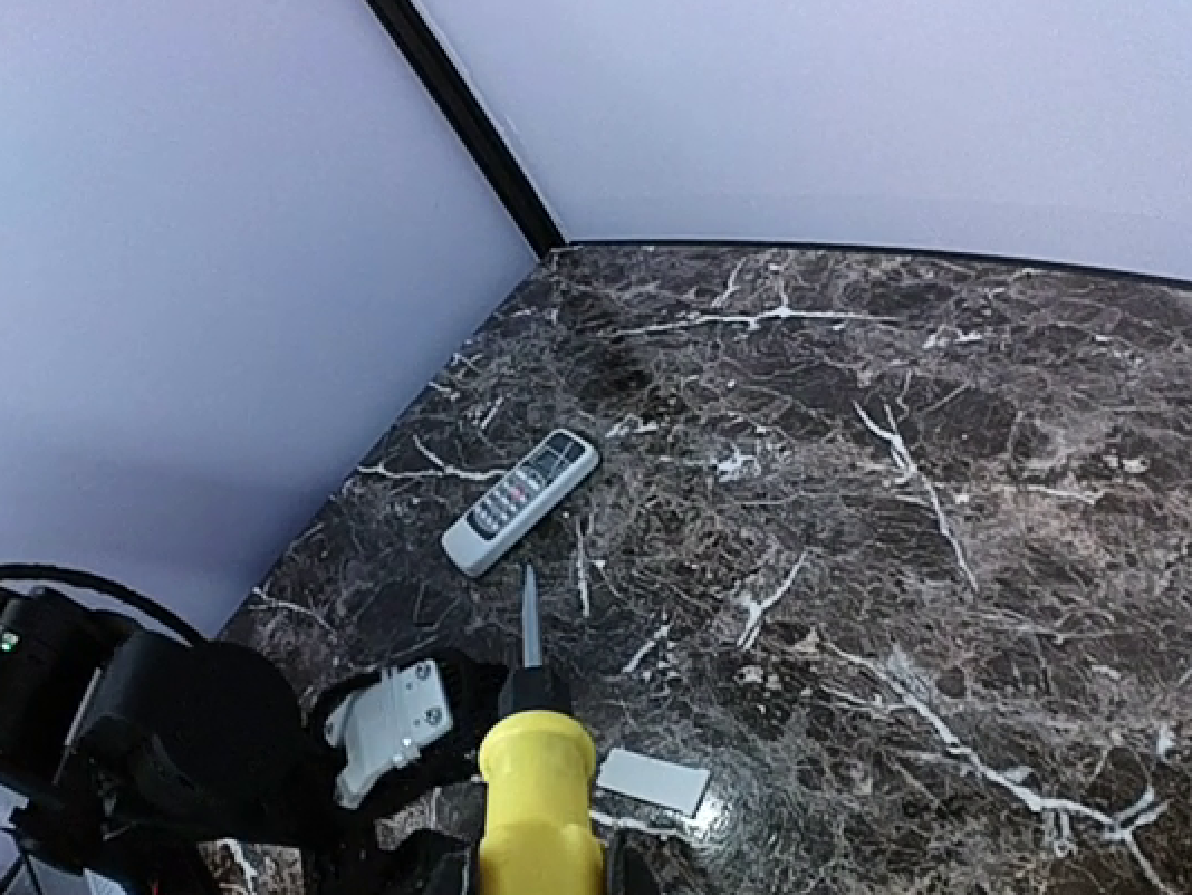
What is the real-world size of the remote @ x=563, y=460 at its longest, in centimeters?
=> about 13.4 cm
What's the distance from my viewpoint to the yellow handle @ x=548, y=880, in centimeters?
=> about 8.2 cm
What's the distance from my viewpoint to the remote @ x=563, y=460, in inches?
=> about 22.7 in
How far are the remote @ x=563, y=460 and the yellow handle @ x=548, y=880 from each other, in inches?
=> about 19.7 in
